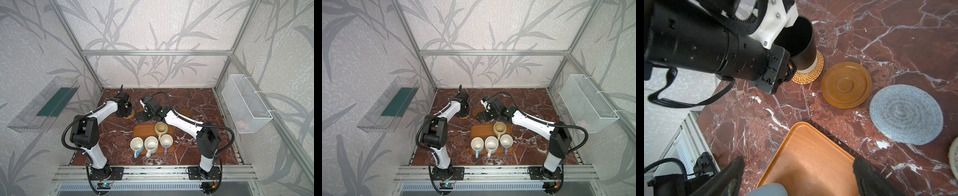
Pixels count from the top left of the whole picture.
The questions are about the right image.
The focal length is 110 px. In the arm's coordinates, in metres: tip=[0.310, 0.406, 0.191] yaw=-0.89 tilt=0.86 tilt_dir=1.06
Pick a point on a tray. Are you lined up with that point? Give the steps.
Tray: at (813, 149)
Where the gripper would land if it went straight down: (826, 146)
Gap right in the picture ≈ -0.029 m
Gap up in the picture ≈ -0.006 m
Picture right, in the arm's axes = (cos(yaw), sin(yaw)) = (cos(-0.89), sin(-0.89)) = (0.629, -0.777)
Picture up, in the arm's axes = (-sin(yaw), cos(yaw)) = (0.777, 0.629)
Move = gap right · picture right + gap up · picture up = -0.029 · (0.629, -0.777) + (-0.006) · (0.777, 0.629) = (-0.023, 0.019) m
Goal = tip + move = (0.310, 0.406) + (-0.023, 0.019) = (0.287, 0.425) m
Length of the move = √((-0.023)² + 0.019²) = 0.030 m
Lined up (within 0.02 m)? 0.030 ≥ 0.02, so no
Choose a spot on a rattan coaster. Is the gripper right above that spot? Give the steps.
Rattan coaster: at (813, 75)
Where the gripper would land if it went straight down: (826, 146)
Gap right in the picture ≈ -0.018 m
Gap up in the picture ≈ 0.168 m
Picture right, in the arm's axes = (cos(yaw), sin(yaw)) = (cos(-0.89), sin(-0.89)) = (0.629, -0.777)
Picture up, in the arm's axes = (-sin(yaw), cos(yaw)) = (0.777, 0.629)
Move = gap right · picture right + gap up · picture up = -0.018 · (0.629, -0.777) + 0.168 · (0.777, 0.629) = (0.119, 0.120) m
Goal = tip + move = (0.310, 0.406) + (0.119, 0.120) = (0.429, 0.526) m
Length of the move = √(0.119² + 0.120²) = 0.169 m
Lined up (within 0.02 m)? 0.169 ≥ 0.02, so no
